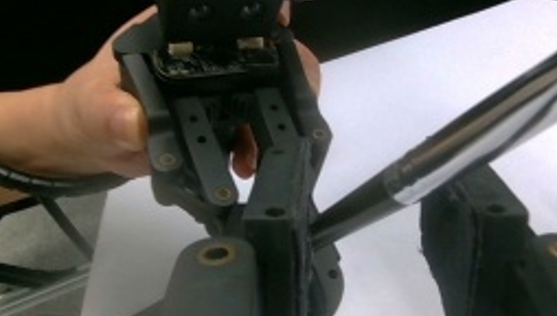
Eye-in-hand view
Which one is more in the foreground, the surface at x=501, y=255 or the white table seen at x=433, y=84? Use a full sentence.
In the depth comparison of the surface at x=501, y=255 and the white table seen at x=433, y=84, the closer one is the surface at x=501, y=255.
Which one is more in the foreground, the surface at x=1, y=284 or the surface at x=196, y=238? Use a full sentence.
In the depth comparison of the surface at x=1, y=284 and the surface at x=196, y=238, the closer one is the surface at x=196, y=238.
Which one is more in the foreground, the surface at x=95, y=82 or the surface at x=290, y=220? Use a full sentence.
In the depth comparison of the surface at x=95, y=82 and the surface at x=290, y=220, the closer one is the surface at x=290, y=220.
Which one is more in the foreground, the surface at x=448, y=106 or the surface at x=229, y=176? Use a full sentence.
In the depth comparison of the surface at x=448, y=106 and the surface at x=229, y=176, the closer one is the surface at x=229, y=176.
